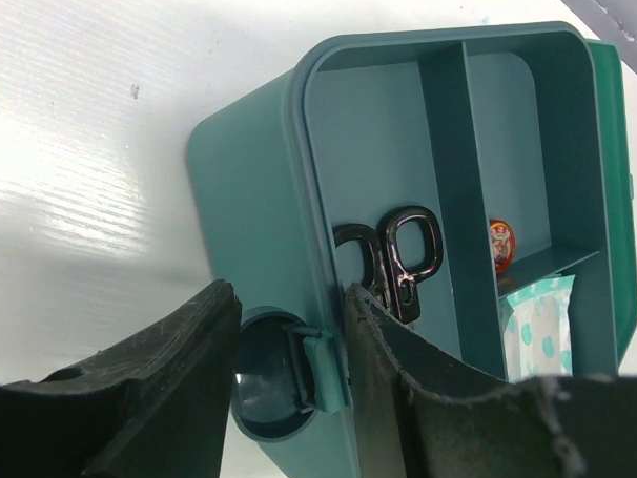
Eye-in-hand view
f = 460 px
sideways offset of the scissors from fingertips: Right 4.1 cm
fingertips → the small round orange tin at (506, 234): 14.3 cm
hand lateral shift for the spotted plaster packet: Right 12.3 cm
